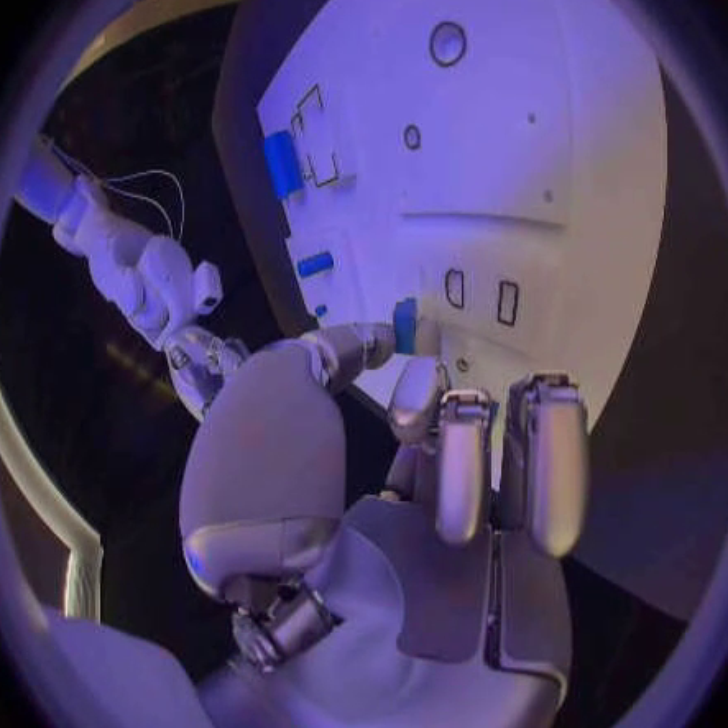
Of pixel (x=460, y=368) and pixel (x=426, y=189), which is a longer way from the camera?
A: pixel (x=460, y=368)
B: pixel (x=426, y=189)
A
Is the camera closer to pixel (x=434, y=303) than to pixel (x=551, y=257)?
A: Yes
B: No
B
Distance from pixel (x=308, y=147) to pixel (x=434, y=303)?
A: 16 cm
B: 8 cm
A
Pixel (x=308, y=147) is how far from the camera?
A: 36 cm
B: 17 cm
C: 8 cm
B
